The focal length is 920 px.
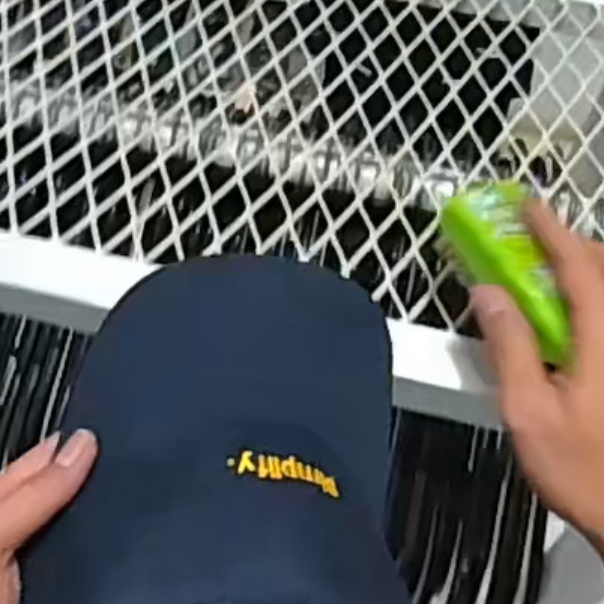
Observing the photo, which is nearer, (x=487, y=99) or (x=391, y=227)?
(x=391, y=227)

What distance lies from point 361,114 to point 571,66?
0.535 ft

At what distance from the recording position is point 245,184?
0.559m

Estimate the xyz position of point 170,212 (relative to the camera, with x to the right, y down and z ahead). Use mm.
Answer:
(-79, -54, 539)

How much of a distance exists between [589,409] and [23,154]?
0.357 m

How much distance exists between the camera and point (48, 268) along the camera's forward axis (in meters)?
0.500

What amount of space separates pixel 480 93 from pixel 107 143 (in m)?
0.254

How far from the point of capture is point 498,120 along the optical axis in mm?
614

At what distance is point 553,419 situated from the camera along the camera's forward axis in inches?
16.08

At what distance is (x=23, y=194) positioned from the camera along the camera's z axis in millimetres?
532

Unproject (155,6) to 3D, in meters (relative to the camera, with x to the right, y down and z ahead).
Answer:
(-0.107, -0.216, 0.647)

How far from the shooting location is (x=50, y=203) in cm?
53.1

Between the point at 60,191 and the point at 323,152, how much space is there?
0.547ft

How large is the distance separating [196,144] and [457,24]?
22.6 centimetres

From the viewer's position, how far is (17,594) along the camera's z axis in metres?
0.350

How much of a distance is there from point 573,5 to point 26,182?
1.410 feet

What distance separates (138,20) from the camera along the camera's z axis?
0.640 meters

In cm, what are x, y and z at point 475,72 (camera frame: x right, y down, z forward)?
(12.1, -16.1, 63.8)

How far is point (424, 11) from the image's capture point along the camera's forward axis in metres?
0.672
